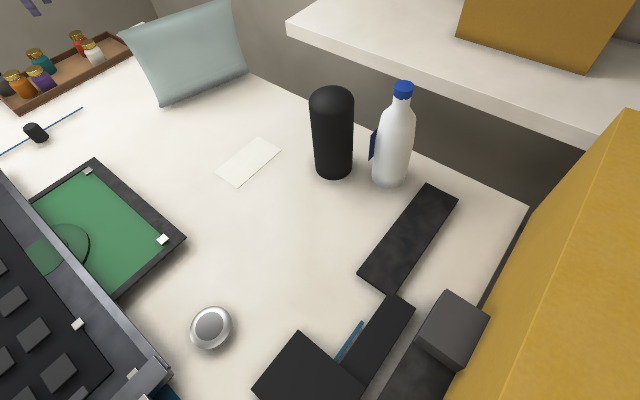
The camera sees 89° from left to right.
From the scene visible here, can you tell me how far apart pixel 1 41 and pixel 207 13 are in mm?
1924

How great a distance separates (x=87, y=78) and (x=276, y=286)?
1.132 m

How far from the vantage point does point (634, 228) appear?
401 millimetres

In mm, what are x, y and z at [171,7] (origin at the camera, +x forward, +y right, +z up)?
(2293, -1047, 1357)

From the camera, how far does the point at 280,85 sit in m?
2.085

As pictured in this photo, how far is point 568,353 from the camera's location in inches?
12.87

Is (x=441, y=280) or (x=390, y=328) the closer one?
(x=390, y=328)

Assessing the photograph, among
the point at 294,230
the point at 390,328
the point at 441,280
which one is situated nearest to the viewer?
the point at 390,328

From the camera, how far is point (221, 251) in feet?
2.547

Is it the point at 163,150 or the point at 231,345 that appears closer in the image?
the point at 231,345

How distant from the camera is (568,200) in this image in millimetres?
512

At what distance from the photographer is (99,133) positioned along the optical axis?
1.049 meters

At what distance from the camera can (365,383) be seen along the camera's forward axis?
58.7cm

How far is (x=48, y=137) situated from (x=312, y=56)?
1212 millimetres

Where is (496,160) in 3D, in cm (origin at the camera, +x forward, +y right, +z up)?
(142.9, 77.5, 17.3)

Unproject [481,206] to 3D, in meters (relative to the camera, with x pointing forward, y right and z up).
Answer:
(0.806, 0.400, -0.016)

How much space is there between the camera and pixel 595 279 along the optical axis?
368mm

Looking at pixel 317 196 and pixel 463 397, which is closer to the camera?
pixel 463 397

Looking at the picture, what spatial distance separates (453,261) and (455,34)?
671 mm

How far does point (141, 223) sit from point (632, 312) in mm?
902

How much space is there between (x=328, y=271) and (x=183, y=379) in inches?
13.85

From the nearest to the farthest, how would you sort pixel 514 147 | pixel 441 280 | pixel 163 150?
pixel 441 280, pixel 163 150, pixel 514 147

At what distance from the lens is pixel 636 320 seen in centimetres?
34.1
